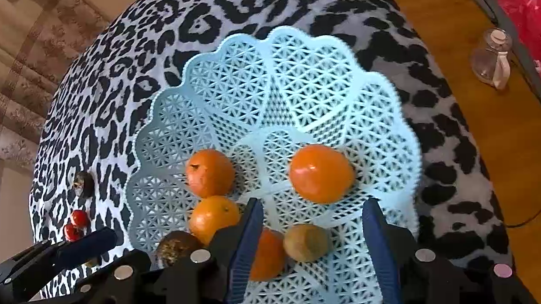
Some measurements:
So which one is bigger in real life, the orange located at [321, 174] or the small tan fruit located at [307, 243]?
the orange
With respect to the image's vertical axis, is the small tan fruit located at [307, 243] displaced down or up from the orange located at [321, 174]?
down
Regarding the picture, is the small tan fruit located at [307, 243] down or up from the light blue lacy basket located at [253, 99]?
down
